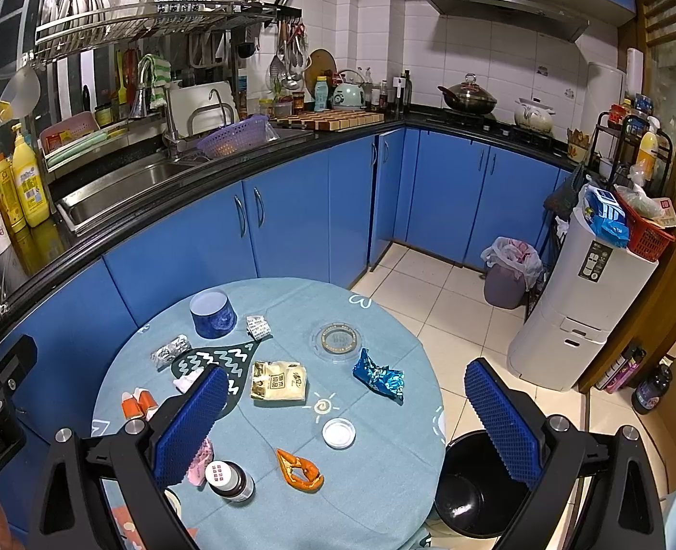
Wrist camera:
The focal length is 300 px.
Operator: Give the depth of the blue foil wrapper at (378, 375) relative to the camera. Report lengths in centimeters. Digits only.
Robot: 38.8
Operator: Hey, which is nearer the camera, the white appliance at (581, 307) or the bagged bin at (509, 269)?
Robot: white appliance
Operator: closest to cam between the white lid at (338, 433) and the black bin at (471, 486)?
Robot: white lid
Operator: Less than 330 cm from the camera: is that where the surface at (399, 272) is? (Y/N)
Robot: Y
Operator: The orange peel at (301, 471) — depth? Report lengths in centimeters. Digits only.
Robot: 29.8
Operator: Find the distance between the surface at (470, 165) and the camera. Report lengths in centimeters. Digits only.
Robot: 131.7
Operator: Which is the more faraway one, the surface at (586, 269) or the beige packet at (278, 380)?
Robot: surface at (586, 269)
Operator: whats closer to the camera the surface at (567, 156) or the surface at (308, 322)
Robot: surface at (308, 322)
